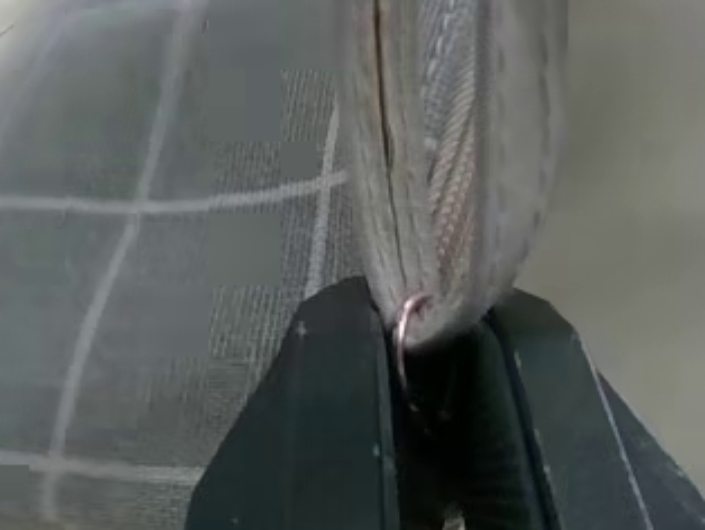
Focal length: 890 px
Input: What's the range from the camera to the point at x=674, y=501? A rough figure will do.
Output: 0.06m
Input: What is the depth value of the point at x=443, y=209? A rough figure will do.
Output: 0.10m
Input: For my depth test, please say which of the point at x=670, y=524 and the point at x=113, y=499 is the farther object.
Output: the point at x=113, y=499
Input: I'm checking: the point at x=106, y=329 further than 0.08m from the camera? (Y/N)
Output: Y
Input: Need to know the nearer one: the point at x=564, y=481 or the point at x=414, y=250.
Output: the point at x=564, y=481
Input: The point at x=106, y=329 and the point at x=443, y=209: distance? A rough figure will do.
Output: 0.08m
